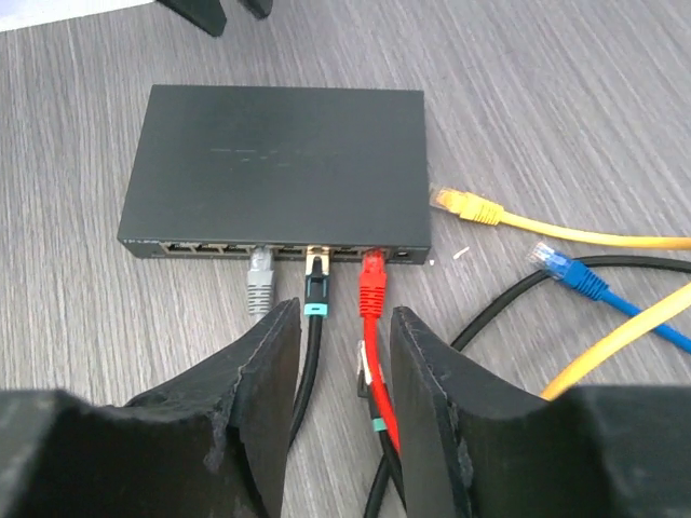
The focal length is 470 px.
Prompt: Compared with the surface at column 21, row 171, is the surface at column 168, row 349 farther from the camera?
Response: no

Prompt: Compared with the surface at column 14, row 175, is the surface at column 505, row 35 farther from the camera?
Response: yes

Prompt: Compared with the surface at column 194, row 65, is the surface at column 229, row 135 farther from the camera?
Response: no

